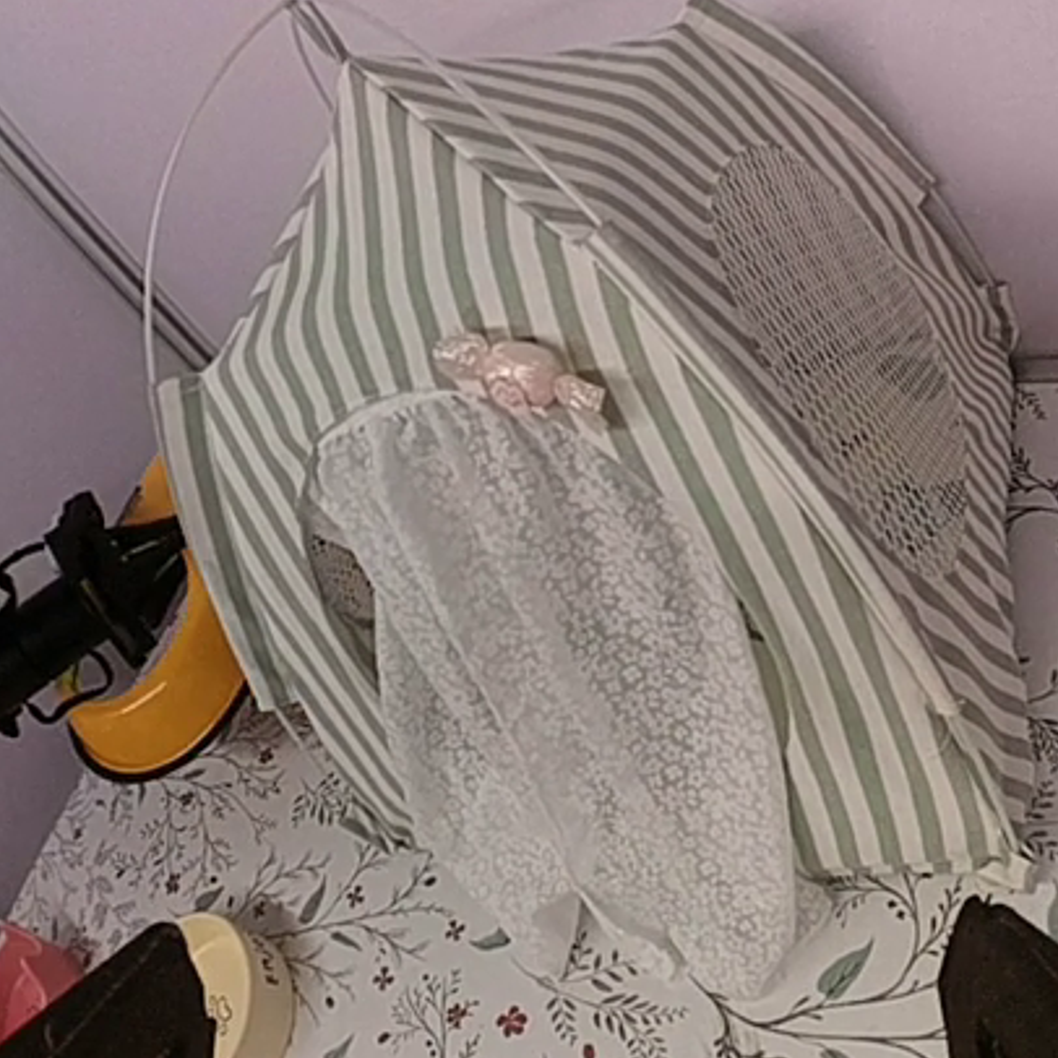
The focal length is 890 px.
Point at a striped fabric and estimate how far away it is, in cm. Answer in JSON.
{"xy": [433, 230], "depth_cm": 27.3}
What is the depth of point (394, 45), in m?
0.512
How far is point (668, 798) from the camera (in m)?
0.344
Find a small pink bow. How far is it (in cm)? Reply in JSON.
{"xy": [519, 373], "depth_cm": 25.0}
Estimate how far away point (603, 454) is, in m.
0.280
